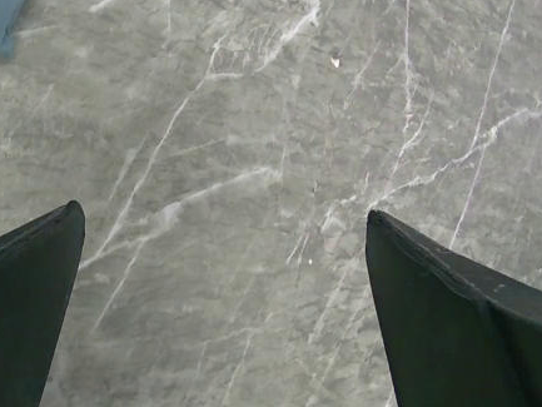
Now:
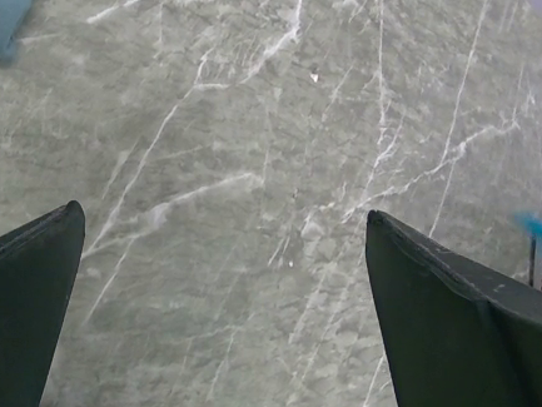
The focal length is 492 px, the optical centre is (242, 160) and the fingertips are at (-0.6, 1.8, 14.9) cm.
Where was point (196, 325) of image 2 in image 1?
[211, 329]
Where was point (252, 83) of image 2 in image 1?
[268, 71]
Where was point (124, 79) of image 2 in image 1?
[131, 71]
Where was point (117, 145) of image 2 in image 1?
[124, 143]
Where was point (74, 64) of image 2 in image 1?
[77, 57]
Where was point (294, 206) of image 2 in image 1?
[314, 200]
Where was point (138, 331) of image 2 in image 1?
[149, 337]
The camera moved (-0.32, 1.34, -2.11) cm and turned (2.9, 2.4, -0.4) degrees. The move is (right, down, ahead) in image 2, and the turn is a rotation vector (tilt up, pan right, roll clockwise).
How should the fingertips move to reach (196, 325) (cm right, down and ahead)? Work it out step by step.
In image 1: (211, 329)
Lens distortion: small
Without the rotation = (211, 329) rotated by (-2.9, -2.4, 0.4) degrees = (188, 358)
Parallax in y = 358 - 325 = 33 px
Pixels from centre = 358 - 160 = 198 px
Depth = (focal length * move down - pixels from centre * move ahead) / parallax = (492 * 1.34 - 198 * (-2.11)) / 33 = (659.28 - (-417.78)) / 33 = 1077.06 / 33 = 32.6 cm
Right of the camera = (x - centre x) * depth / focal length = (196 - 242) * 32.6 / 492 = -3.0 cm
Down from the camera = (y - centre y) * depth / focal length = (325 - 160) * 32.6 / 492 = 10.9 cm
Offset = (right, down, depth) - fingertips = (-3.0, 10.9, 32.6) - (-0.6, 1.8, 14.9) = (-2.4, 9.1, 17.7) cm
Would the fingertips close on that exact spot? no
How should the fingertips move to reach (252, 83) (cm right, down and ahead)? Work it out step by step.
In image 1: (268, 71)
Lens distortion: small
Without the rotation = (268, 71) rotated by (-2.9, -2.4, 0.4) degrees = (248, 97)
Parallax in y = 97 - 83 = 14 px
Pixels from centre = 97 - 160 = -63 px
Depth = (focal length * move down - pixels from centre * move ahead) / parallax = (492 * 1.34 - (-63) * (-2.11)) / 14 = (659.28 - 132.93) / 14 = 526.35 / 14 = 37.6 cm
Right of the camera = (x - centre x) * depth / focal length = (252 - 242) * 37.6 / 492 = 0.8 cm
Down from the camera = (y - centre y) * depth / focal length = (83 - 160) * 37.6 / 492 = -5.9 cm
Offset = (right, down, depth) - fingertips = (0.8, -5.9, 37.6) - (-0.6, 1.8, 14.9) = (1.4, -7.7, 22.7) cm
Would the fingertips close on that exact spot? no
